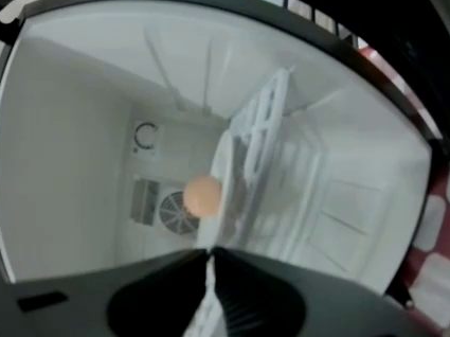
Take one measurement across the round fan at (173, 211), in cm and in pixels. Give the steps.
Actual span ≈ 7.9 cm
Endpoints: (165, 196), (186, 234)
Span in pixels = √((186 - 165)² + (234 - 196)²) = 43 px
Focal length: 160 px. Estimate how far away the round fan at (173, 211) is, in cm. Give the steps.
Distance = focal length · actual span / span in pixels = 160 · 7.9 / 43 = 29.4 cm
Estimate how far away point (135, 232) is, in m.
0.28
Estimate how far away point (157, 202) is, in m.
0.28
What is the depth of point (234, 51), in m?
0.08
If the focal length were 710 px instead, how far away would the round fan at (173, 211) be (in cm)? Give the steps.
Distance = focal length · actual span / span in pixels = 710 · 7.9 / 43 = 130.4 cm
